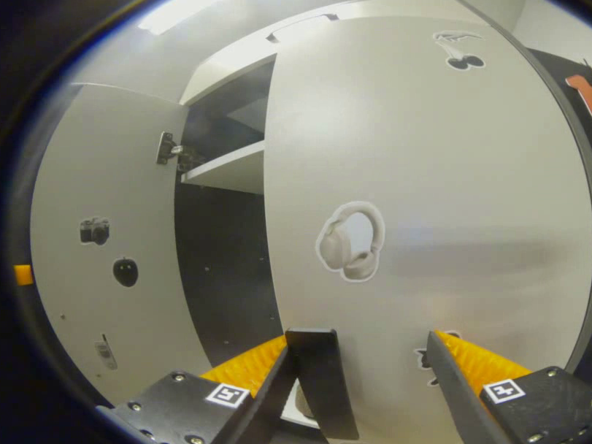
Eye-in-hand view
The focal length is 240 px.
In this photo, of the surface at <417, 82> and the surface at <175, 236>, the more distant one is the surface at <175, 236>.
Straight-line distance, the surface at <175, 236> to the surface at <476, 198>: 379mm.
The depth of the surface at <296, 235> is 159mm.
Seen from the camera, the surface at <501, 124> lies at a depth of 103mm.
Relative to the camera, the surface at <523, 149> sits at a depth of 96mm.
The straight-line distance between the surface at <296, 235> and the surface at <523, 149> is 175mm.
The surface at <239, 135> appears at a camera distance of 478mm.
